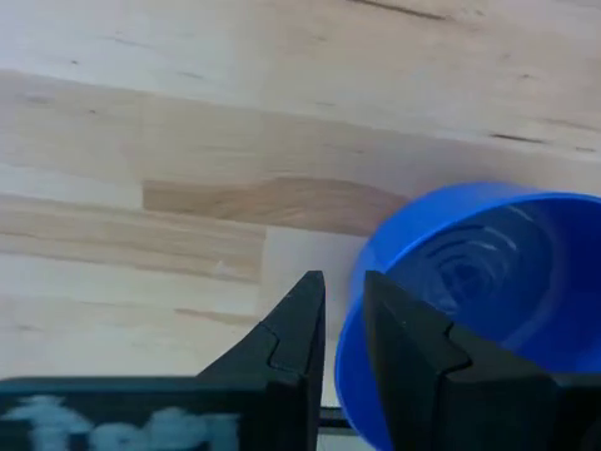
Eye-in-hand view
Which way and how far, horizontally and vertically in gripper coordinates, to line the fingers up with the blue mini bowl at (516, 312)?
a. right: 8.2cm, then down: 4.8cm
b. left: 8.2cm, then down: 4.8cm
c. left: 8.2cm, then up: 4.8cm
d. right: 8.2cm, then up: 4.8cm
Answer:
a
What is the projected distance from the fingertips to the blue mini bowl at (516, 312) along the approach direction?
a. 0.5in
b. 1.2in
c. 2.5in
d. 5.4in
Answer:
c
